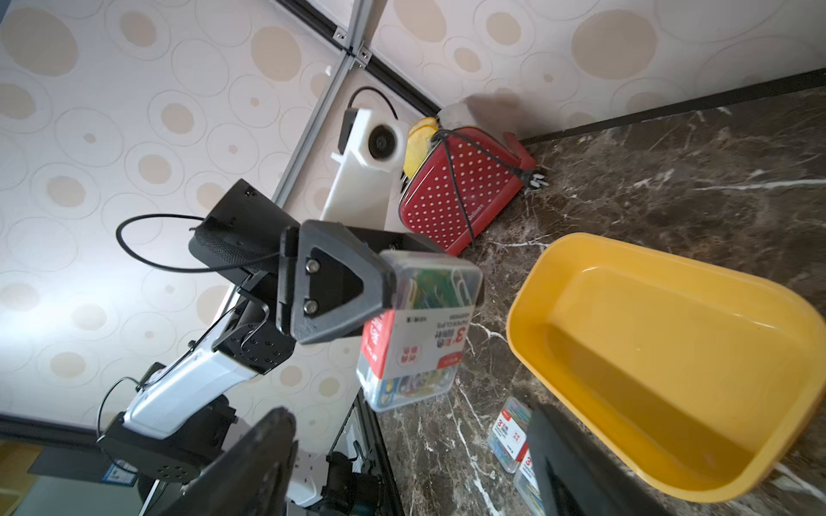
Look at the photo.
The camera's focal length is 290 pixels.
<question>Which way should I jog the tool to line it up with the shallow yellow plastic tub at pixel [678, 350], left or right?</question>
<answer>I'm going with right.</answer>
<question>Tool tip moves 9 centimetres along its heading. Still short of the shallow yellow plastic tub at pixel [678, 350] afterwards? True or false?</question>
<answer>true</answer>
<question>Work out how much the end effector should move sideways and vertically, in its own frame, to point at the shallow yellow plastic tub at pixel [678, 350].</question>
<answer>It's 25.6 centimetres to the right and 11.2 centimetres down in the gripper's frame.</answer>
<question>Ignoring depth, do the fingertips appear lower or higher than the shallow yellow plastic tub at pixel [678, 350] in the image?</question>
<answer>The fingertips are lower in the image.</answer>
